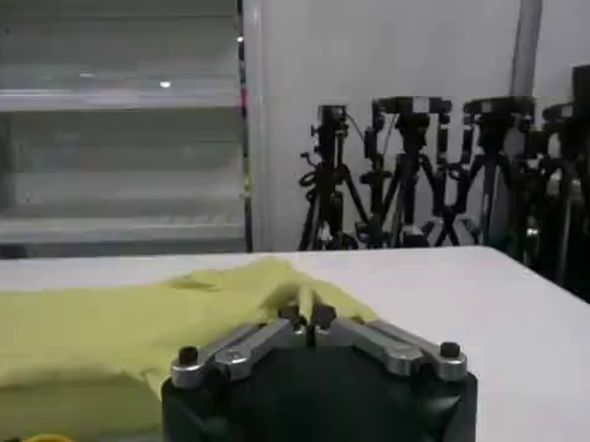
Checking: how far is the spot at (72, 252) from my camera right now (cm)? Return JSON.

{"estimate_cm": 145.5}

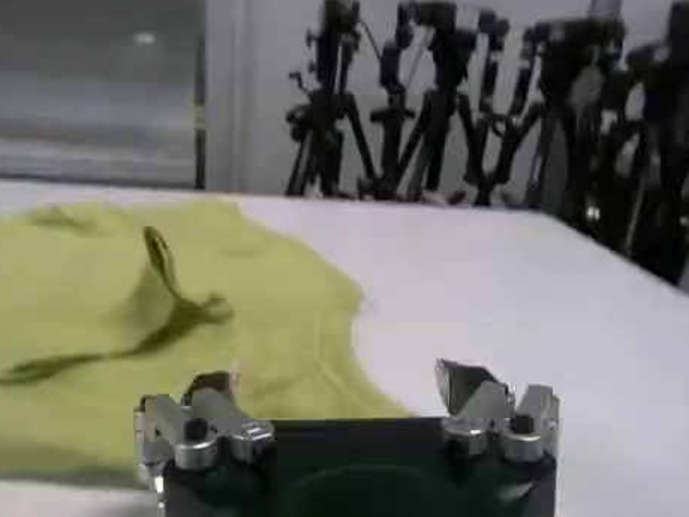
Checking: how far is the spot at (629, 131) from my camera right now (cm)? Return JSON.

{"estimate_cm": 124.0}

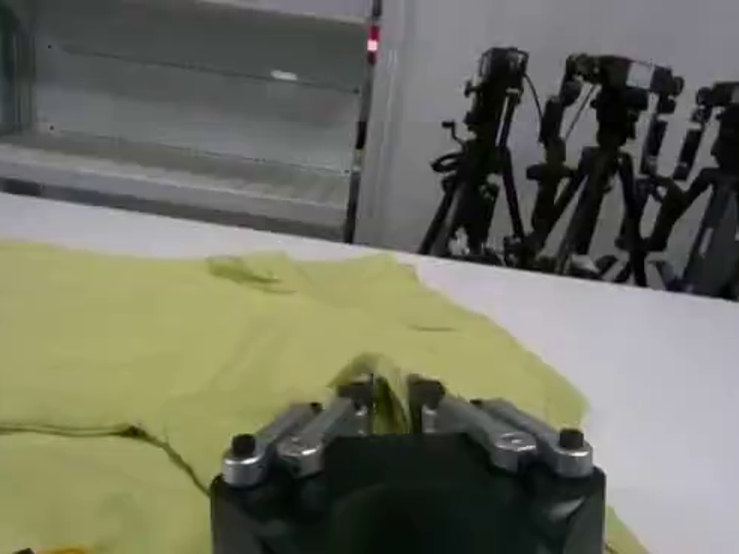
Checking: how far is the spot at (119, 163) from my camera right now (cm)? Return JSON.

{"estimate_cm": 109.4}

